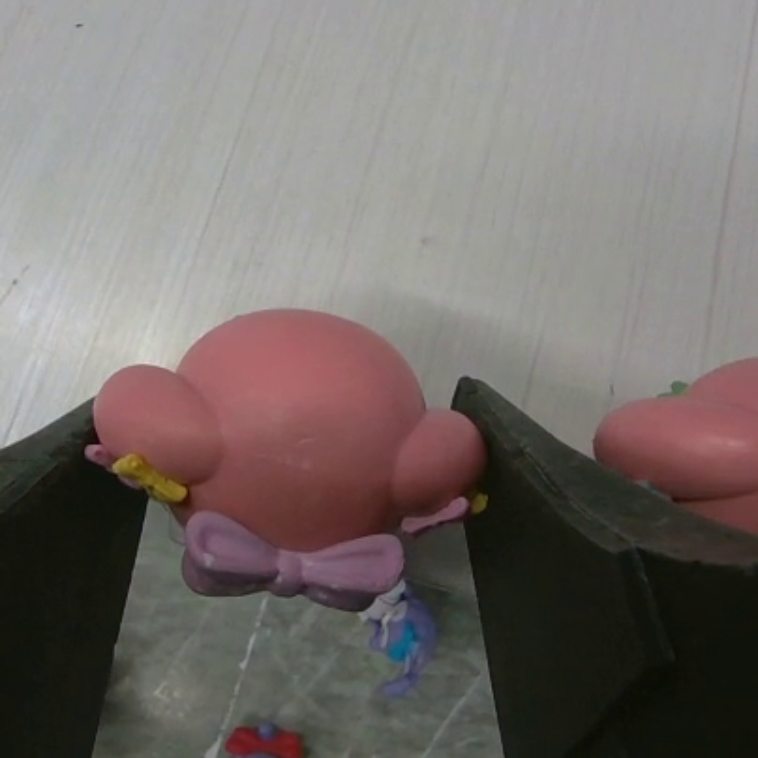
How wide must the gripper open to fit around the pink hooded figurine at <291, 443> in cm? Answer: Probably around 4.6 centimeters.
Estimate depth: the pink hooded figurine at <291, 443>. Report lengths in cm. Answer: Around 10.2 centimeters.
